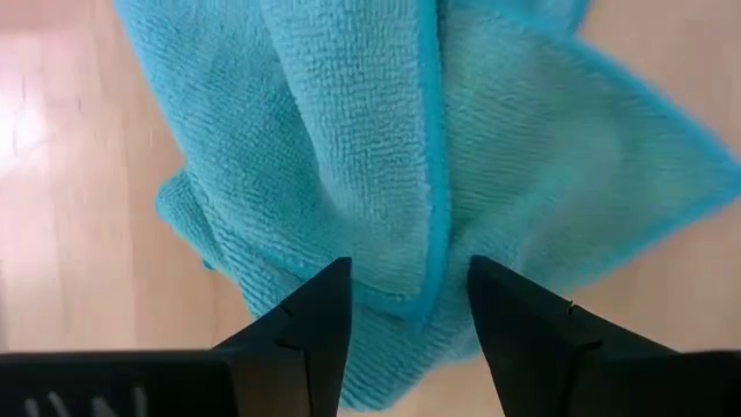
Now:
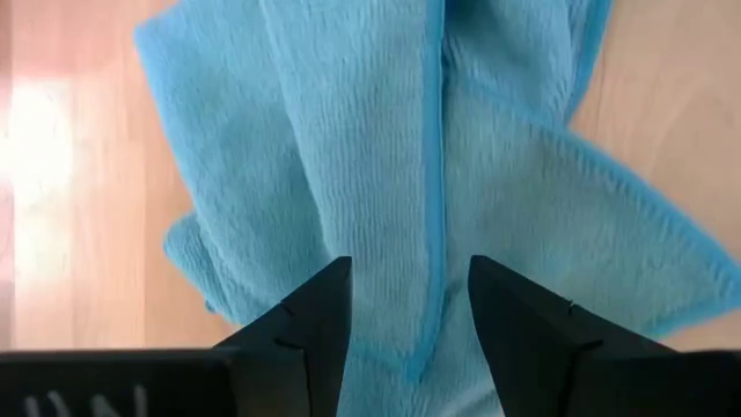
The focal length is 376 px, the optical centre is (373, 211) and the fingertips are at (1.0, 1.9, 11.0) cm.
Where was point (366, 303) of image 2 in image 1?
[367, 246]
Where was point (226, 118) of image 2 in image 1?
[207, 56]
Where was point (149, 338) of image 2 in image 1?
[142, 305]
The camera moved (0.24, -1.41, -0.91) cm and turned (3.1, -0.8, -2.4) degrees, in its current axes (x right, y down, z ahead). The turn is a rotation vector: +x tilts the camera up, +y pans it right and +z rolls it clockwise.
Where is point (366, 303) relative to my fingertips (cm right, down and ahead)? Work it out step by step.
Same point in image 1: (367, 246)
Lens distortion: small
Corrected for the turn = (367, 246) rotated by (-3.1, 0.8, 2.4) degrees = (370, 266)
Shift in y = 266 - 303 = -37 px
Pixels from centre = 266 - 211 = 55 px
Depth = (focal length · move down - pixels from centre · move ahead) / shift = (376 · (-1.41) - 55 · (-0.91)) / (-37) = (-530.16 - (-50.05)) / (-37) = -480.11 / (-37) = 13.0 cm
Right of the camera = (x - centre x) · depth / focal length = (366 - 373) · 13.0 / 376 = -0.2 cm
Down from the camera = (y - centre y) · depth / focal length = (303 - 211) · 13.0 / 376 = 3.2 cm
Offset = (right, down, depth) - fingertips = (-0.2, 3.2, 13.0) - (1.0, 1.9, 11.0) = (-1.2, 1.3, 2.0) cm
Between the fingers? no
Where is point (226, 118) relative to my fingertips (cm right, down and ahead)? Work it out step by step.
Same point in image 1: (207, 56)
Lens distortion: small
Corrected for the turn = (207, 56) rotated by (-3.1, 0.8, 2.4) degrees = (223, 74)
Shift in y = 74 - 118 = -44 px
Pixels from centre = 74 - 211 = -137 px
Depth = (focal length · move down - pixels from centre · move ahead) / shift = (376 · (-1.41) - (-137) · (-0.91)) / (-44) = (-530.16 - 124.67) / (-44) = -654.83 / (-44) = 14.9 cm
Right of the camera = (x - centre x) · depth / focal length = (226 - 373) · 14.9 / 376 = -5.8 cm
Down from the camera = (y - centre y) · depth / focal length = (118 - 211) · 14.9 / 376 = -3.7 cm
Offset = (right, down, depth) - fingertips = (-5.8, -3.7, 14.9) - (1.0, 1.9, 11.0) = (-6.8, -5.6, 3.9) cm
Between the fingers? no
